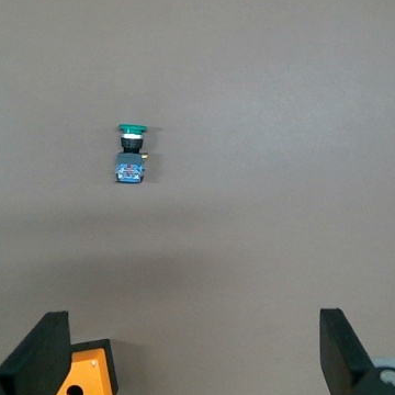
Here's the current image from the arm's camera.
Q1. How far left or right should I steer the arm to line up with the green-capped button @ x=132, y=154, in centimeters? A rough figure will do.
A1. Maybe 11 centimeters left.

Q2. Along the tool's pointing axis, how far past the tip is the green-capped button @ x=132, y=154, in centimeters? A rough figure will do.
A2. Estimated 41 centimeters.

